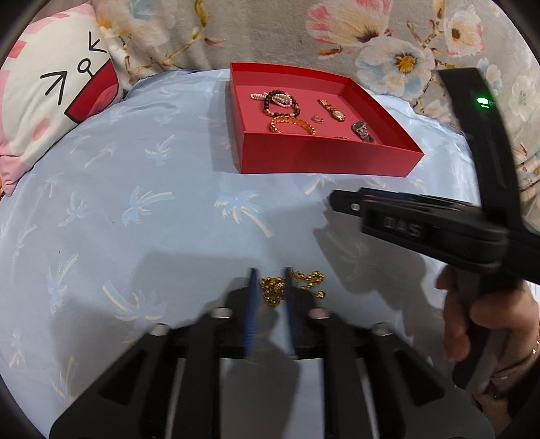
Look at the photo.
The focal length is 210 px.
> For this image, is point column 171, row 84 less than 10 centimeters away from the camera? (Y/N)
N
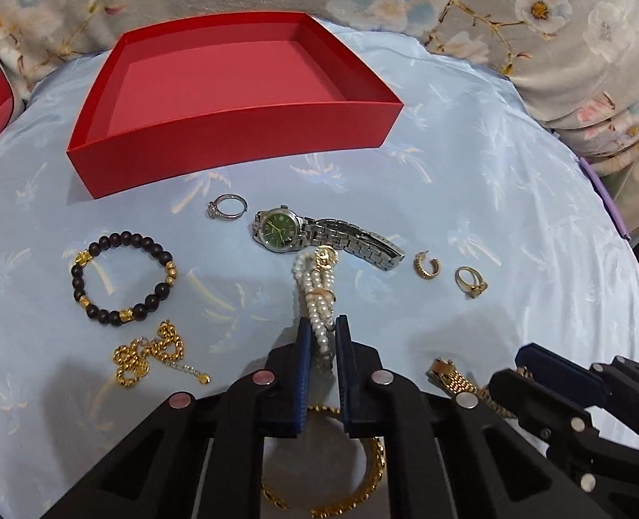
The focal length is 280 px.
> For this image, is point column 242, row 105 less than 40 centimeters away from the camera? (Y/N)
Y
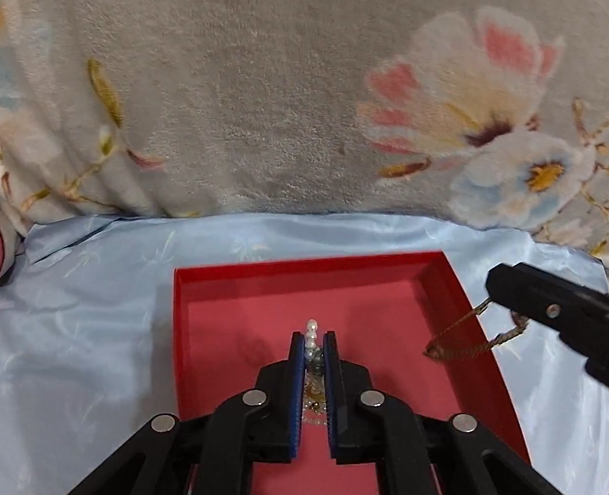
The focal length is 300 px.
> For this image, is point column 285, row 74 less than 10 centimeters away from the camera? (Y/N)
N
